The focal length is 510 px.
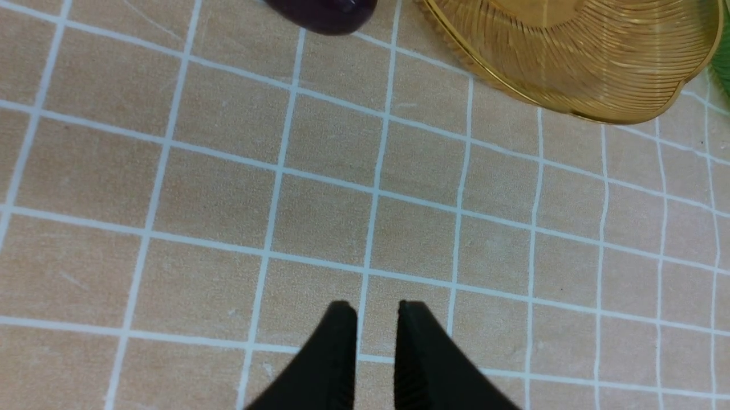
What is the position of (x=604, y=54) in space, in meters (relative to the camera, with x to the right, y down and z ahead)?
(0.146, -0.097, 0.319)

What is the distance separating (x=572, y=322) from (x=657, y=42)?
0.612 ft

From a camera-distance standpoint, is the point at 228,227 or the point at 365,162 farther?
the point at 365,162

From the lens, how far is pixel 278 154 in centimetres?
23.2

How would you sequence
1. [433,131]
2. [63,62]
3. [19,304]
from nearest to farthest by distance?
1. [19,304]
2. [63,62]
3. [433,131]

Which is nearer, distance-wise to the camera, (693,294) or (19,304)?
(19,304)

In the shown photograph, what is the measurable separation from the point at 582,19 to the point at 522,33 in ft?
0.16

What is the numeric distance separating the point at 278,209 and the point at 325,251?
28 millimetres

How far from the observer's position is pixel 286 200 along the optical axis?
229 mm

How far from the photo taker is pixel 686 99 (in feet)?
1.15

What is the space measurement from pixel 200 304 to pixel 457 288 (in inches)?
4.78

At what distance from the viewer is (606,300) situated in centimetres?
29.1

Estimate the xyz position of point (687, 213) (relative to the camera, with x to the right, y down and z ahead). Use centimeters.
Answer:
(20.4, 0.1, 33.1)

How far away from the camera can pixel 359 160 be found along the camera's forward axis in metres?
0.25

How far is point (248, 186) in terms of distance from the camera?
224 millimetres

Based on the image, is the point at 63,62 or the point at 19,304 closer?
the point at 19,304

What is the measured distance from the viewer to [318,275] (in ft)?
0.75

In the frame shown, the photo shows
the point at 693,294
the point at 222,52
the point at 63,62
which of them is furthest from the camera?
the point at 693,294

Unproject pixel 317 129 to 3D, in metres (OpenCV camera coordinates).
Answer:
(-0.024, -0.039, 0.241)

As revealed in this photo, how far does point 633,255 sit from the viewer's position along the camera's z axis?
306 mm

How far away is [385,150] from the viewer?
0.832ft

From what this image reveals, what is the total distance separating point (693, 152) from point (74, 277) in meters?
0.36
